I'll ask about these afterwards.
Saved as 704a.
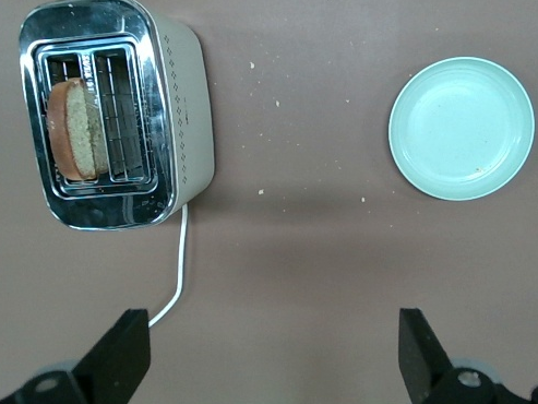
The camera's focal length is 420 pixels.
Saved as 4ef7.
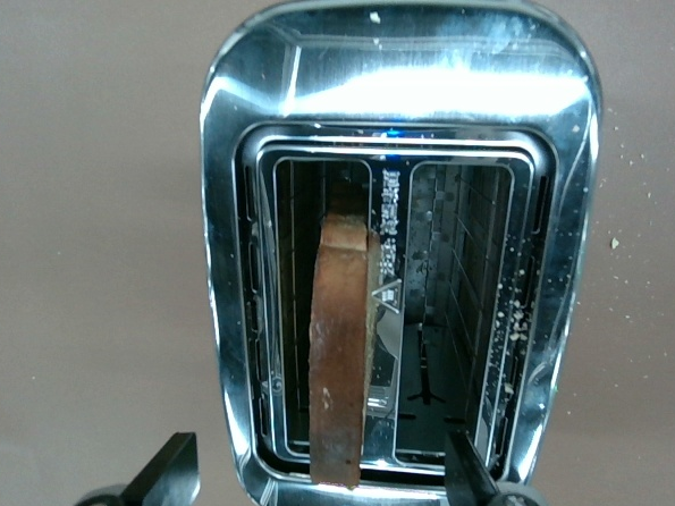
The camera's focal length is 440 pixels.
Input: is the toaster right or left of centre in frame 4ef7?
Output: right
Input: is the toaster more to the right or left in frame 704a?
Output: left
